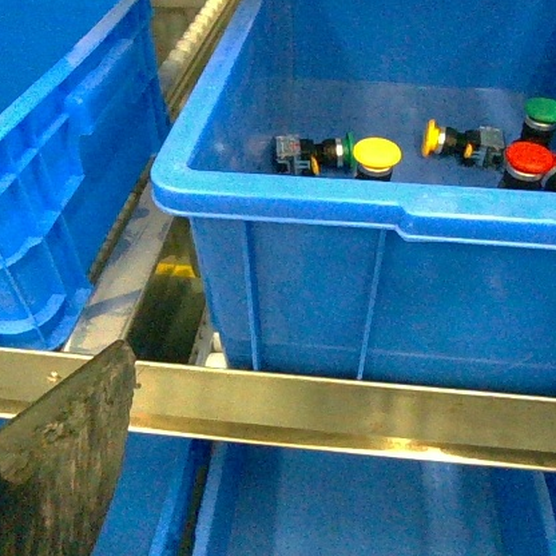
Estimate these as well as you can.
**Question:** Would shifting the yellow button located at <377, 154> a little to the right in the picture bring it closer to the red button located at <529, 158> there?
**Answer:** Yes

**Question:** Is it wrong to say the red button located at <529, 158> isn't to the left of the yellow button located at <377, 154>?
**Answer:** No

